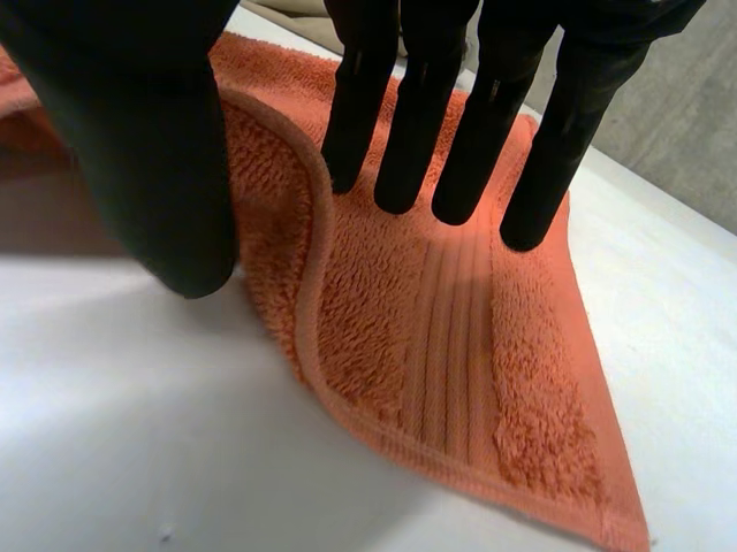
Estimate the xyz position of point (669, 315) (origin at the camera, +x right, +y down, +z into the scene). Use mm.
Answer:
(197, 28, 290)

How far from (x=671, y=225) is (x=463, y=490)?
1.287 ft

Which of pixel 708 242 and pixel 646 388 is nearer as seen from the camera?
pixel 646 388

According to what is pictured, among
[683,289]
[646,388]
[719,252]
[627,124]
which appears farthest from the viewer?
[627,124]

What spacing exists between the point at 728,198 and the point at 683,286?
269mm

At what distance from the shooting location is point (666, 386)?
24.0cm

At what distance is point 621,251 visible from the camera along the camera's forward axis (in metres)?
0.333

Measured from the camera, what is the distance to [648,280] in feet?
1.034

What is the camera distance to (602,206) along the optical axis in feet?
1.298

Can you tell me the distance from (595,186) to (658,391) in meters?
0.257

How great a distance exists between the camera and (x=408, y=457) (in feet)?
0.498

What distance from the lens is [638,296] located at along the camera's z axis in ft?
0.969

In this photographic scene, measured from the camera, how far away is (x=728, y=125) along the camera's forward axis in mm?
493

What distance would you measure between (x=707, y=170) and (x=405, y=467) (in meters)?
0.552

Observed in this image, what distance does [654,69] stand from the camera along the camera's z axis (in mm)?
535

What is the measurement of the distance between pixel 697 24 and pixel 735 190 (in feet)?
0.621

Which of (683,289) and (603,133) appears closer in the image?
(683,289)

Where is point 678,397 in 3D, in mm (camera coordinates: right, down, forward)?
(166, 66, 237)

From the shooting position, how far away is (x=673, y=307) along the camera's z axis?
299mm

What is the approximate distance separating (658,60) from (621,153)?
11.0 cm

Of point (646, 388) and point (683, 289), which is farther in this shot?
point (683, 289)

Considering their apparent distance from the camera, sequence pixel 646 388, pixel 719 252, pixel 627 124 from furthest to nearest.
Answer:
pixel 627 124
pixel 719 252
pixel 646 388

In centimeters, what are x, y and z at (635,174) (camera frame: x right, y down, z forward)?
(31.8, -11.6, 53.0)
